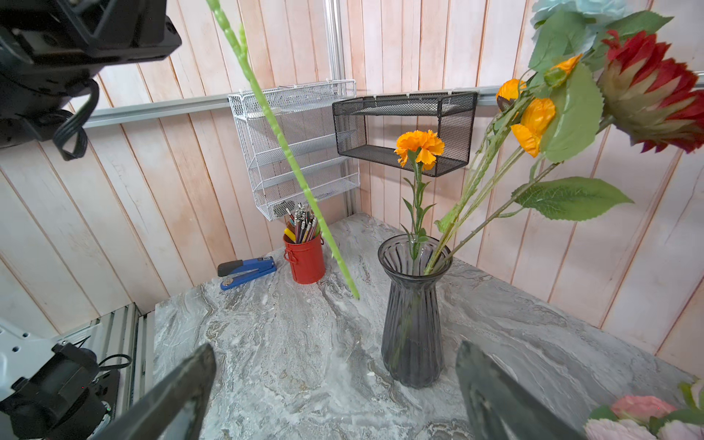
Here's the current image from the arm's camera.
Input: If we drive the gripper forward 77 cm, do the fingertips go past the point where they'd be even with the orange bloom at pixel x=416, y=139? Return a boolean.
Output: true
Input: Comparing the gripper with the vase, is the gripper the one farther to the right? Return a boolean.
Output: false
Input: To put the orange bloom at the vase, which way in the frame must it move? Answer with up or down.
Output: down
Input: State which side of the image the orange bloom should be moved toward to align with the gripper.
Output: left
